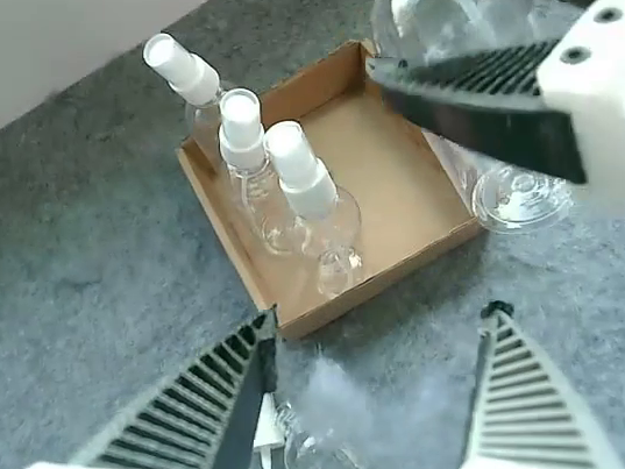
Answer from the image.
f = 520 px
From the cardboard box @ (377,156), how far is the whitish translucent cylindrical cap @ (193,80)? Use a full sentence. The estimated distance from the whitish translucent cylindrical cap @ (193,80) to the cardboard box @ (377,156) is 153 mm.
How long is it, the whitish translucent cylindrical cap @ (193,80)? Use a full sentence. In real life, the whitish translucent cylindrical cap @ (193,80) is about 43 mm long.
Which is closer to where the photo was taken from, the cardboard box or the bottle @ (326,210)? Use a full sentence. In the comparison between the cardboard box and the bottle @ (326,210), the closer to the camera is the bottle.
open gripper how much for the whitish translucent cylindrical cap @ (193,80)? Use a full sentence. The span of the whitish translucent cylindrical cap @ (193,80) from edge to edge is 19 mm.
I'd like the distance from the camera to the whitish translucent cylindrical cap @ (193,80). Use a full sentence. From where the picture was taken, the whitish translucent cylindrical cap @ (193,80) is about 271 mm away.
